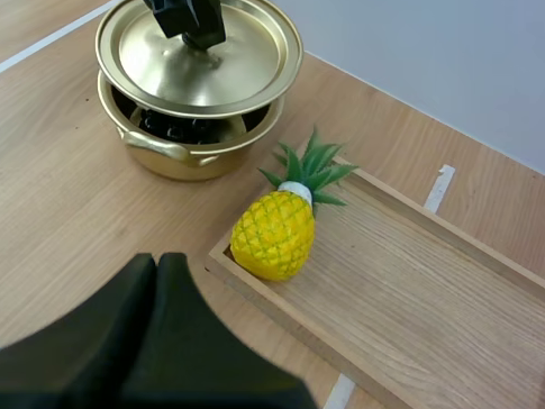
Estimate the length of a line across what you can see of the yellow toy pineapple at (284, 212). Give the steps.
True size ≈ 12.1 cm
Edge pixels: (246, 269), (332, 144)
Size in pixels = √((332 − 246)² + (269 − 144)²) = 152 px
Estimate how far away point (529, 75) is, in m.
0.41
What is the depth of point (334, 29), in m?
0.50
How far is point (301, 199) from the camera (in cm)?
33.4
